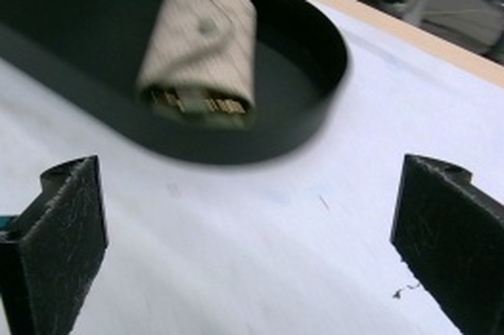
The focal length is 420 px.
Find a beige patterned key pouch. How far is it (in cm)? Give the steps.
Position in the image: (194, 79)
Endpoints: (153, 37), (251, 68)
Size in the image = √((251 - 153)² + (68 - 37)²) = 103 px
True size ≈ 5.8 cm
Distance from the camera = focal length × true size / size in the image = 420 × 5.8 / 103 = 23.7 cm
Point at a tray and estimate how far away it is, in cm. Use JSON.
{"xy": [66, 25], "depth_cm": 27.4}
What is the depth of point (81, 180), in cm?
9.8
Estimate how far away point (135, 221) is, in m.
0.192
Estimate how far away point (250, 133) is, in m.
0.198
